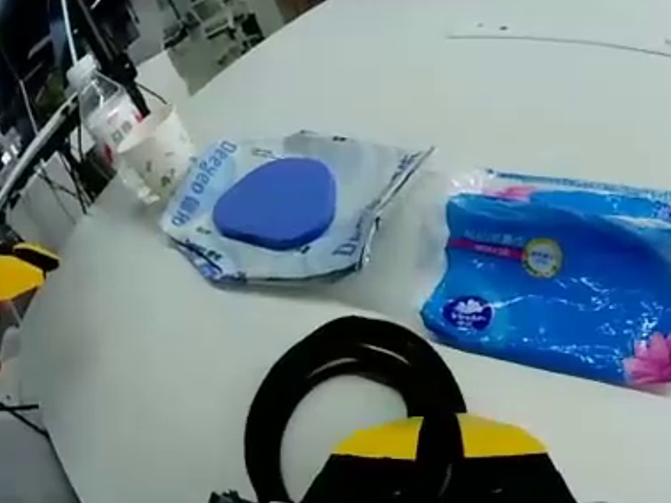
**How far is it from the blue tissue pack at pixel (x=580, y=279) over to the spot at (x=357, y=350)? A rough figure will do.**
roughly 106 millimeters

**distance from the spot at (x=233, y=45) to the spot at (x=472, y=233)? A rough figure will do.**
roughly 4825 millimeters

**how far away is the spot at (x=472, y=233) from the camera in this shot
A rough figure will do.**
roughly 163 millimeters

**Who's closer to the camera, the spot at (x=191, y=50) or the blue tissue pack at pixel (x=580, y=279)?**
the blue tissue pack at pixel (x=580, y=279)

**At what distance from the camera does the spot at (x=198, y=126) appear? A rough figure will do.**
roughly 473 millimeters

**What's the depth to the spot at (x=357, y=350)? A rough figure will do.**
roughly 167 millimeters

